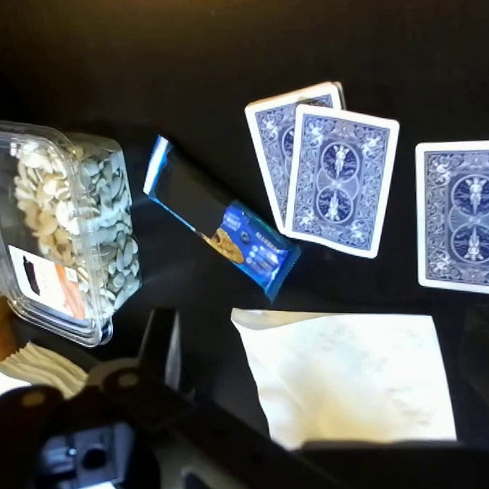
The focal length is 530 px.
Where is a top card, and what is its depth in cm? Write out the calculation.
Pixel: (345, 140)
Opposite edges: (327, 245), (349, 112)
Apparent size = √((349 − 327)² + (245 − 112)²) = 135 px
Physical size ≈ 8.7 cm
Distance from the camera = focal length × physical size / apparent size = 530 × 8.7 / 135 = 34.2 cm
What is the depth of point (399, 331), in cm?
34.9
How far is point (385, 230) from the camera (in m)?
0.332
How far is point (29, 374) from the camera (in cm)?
53.6
